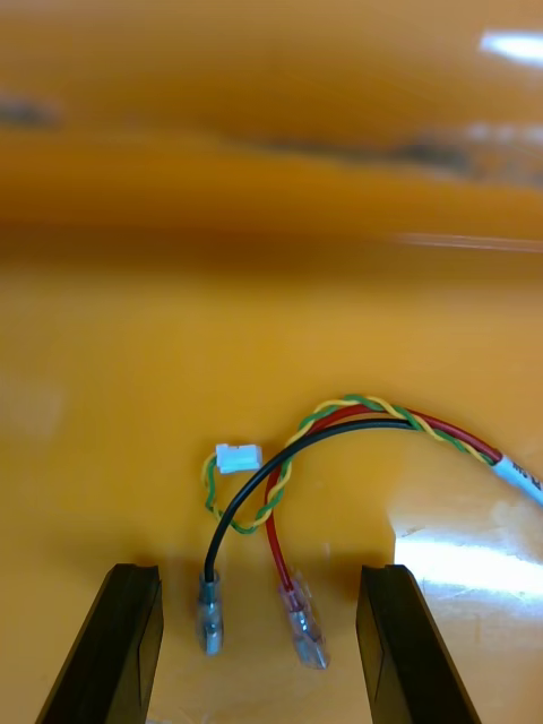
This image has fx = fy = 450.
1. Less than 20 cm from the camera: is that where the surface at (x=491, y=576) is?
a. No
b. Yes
b
